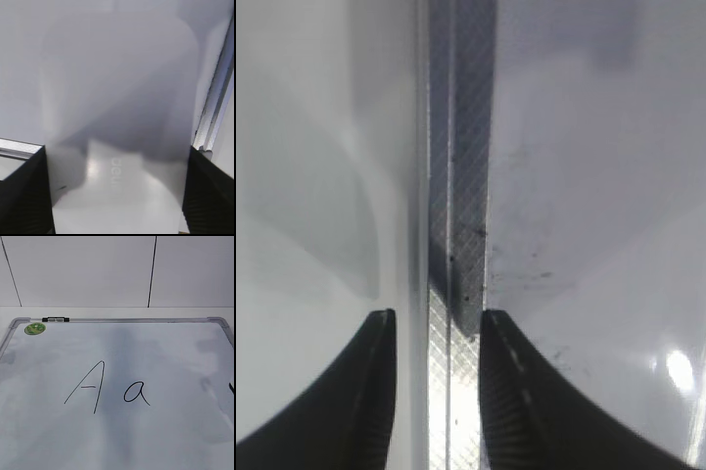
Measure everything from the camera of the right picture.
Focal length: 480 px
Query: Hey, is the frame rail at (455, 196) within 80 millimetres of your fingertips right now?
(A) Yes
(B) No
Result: (A)
